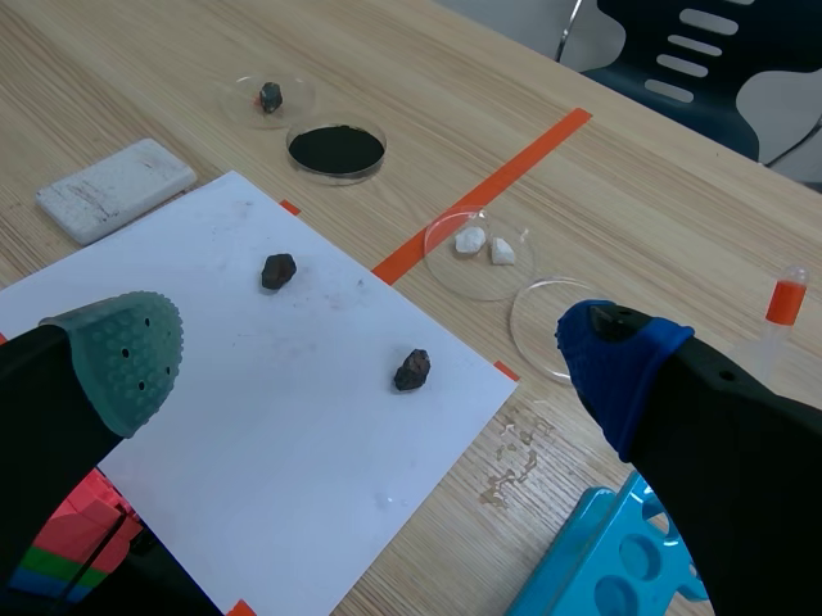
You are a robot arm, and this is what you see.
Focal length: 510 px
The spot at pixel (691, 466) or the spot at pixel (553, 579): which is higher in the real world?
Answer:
spot at pixel (691, 466)
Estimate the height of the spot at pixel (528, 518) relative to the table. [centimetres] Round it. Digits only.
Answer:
0
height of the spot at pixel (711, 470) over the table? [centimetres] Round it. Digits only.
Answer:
23
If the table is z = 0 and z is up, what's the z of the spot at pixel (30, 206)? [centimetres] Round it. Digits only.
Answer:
0
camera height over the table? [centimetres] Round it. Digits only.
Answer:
30
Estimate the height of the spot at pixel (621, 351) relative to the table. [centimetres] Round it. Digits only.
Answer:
22
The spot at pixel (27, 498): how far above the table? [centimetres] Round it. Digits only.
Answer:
22
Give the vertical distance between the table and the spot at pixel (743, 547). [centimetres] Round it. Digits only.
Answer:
23
